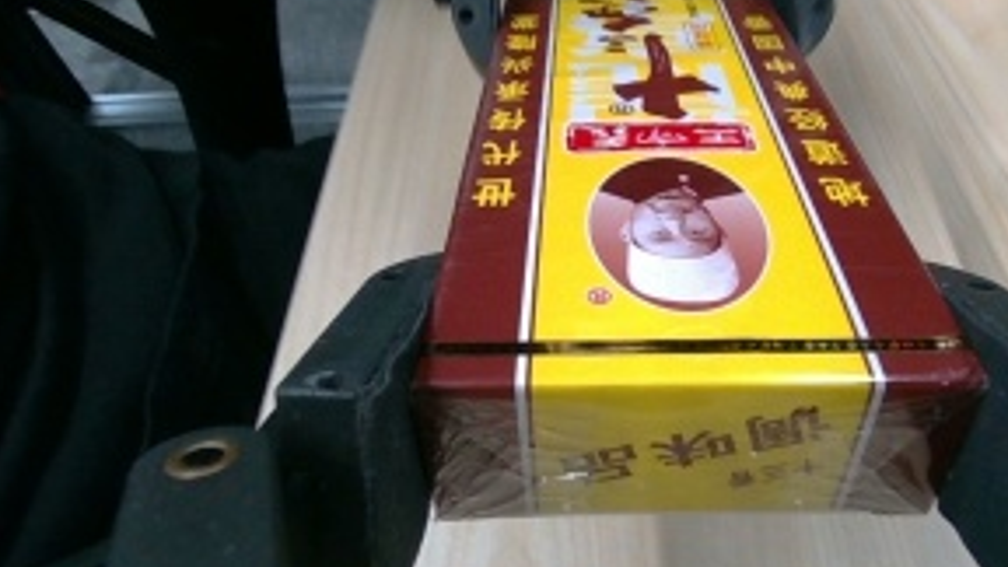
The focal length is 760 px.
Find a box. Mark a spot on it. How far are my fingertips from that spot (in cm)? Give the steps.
Where the fingertips would meet: at (661, 296), depth ≈ 11.2 cm
Box: at (698, 355), depth ≈ 7.4 cm
Ahead = object depth − fingertip depth = 7.4 − 11.2 = -3.8 cm
Right of the fingertips ≈ 0.1 cm
Down from the fingertips ≈ 0.3 cm
Total distance = √(ahead² + right² + down²) = √((-3.8)² + 0.1² + 0.3²) = 3.8 cm
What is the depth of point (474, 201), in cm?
9.2
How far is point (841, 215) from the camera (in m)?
0.091
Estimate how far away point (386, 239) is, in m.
0.239
